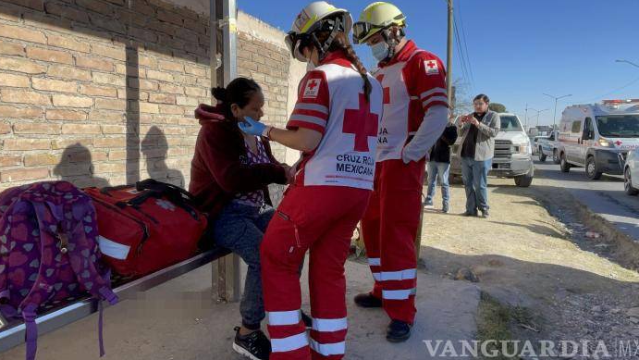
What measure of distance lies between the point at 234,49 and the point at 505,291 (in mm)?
3119

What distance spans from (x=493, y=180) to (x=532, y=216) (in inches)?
212

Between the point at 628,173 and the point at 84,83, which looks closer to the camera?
the point at 84,83

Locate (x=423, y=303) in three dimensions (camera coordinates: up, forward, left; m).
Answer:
(-0.96, 3.38, -0.80)

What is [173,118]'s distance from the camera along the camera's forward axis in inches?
165

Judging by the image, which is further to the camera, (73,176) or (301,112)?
(73,176)

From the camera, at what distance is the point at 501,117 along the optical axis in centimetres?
1181

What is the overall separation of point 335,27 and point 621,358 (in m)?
2.96

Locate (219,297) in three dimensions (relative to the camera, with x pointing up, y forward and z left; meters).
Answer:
(-0.90, 3.29, 0.77)

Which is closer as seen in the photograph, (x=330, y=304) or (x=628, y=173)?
(x=330, y=304)

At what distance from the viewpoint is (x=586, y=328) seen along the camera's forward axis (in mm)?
3504

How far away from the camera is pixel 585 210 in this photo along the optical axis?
28.3 ft

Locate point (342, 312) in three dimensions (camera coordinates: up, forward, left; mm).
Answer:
(-703, 2293, -121)

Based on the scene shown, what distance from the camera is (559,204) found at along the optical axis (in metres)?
9.74

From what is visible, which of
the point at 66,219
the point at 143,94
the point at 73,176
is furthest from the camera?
the point at 143,94

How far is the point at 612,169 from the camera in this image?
12.5 m

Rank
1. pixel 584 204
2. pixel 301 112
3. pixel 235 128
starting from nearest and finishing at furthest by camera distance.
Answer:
1. pixel 301 112
2. pixel 235 128
3. pixel 584 204

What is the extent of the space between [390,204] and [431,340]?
0.92 metres

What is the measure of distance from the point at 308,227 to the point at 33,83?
218 cm

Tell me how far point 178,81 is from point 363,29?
209 cm

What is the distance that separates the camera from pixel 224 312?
3.12m

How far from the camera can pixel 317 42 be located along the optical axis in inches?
88.4

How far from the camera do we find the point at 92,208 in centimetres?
179
